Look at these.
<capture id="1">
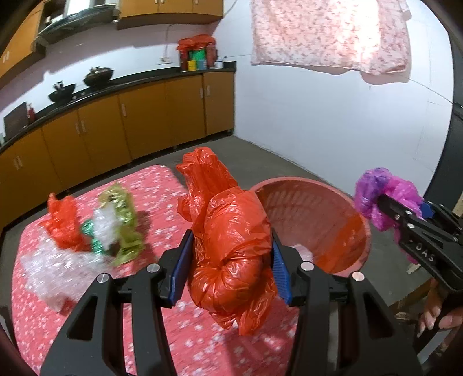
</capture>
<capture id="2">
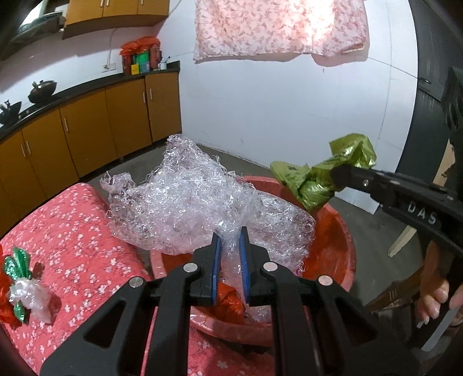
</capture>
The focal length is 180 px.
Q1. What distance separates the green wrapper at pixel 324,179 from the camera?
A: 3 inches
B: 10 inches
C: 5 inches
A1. C

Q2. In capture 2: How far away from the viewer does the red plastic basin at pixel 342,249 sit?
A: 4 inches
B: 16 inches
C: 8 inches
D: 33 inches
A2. C

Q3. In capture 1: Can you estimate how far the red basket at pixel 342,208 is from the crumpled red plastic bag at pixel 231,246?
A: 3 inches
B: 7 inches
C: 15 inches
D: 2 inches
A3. C

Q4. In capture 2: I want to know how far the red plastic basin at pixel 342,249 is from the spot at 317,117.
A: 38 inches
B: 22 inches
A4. A

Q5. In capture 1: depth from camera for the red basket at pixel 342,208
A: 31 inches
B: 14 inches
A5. B

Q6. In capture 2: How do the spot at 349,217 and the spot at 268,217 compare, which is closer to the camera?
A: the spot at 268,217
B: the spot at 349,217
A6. A

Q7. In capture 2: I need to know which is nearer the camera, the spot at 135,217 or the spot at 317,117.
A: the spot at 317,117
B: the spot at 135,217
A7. B

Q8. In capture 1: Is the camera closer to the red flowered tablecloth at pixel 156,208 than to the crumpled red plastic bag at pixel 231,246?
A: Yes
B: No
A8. B

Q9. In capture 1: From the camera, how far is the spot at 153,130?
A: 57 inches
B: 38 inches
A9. A

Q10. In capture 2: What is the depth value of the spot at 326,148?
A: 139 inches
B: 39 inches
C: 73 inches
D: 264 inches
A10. B

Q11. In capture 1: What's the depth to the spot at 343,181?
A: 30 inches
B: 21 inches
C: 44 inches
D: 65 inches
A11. C

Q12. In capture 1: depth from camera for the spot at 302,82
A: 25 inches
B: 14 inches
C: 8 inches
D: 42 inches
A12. D

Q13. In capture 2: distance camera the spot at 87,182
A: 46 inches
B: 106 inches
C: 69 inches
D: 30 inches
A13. A

